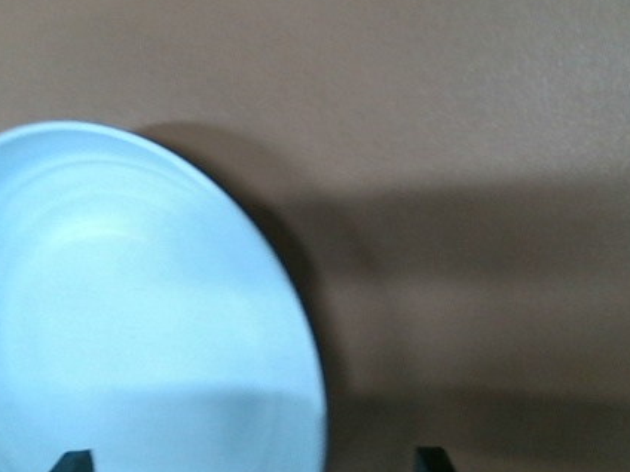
Could you estimate how far the point at (98, 327) is from the camera? No need to be exact.
Answer:
9 inches
4 inches — is the point at (497, 169) closer than that to the camera? Reply YES or NO.
Answer:
NO
From the viewpoint of this shot, is the point at (391, 313) under 20 inches away? Reply YES or NO.
Answer:
YES
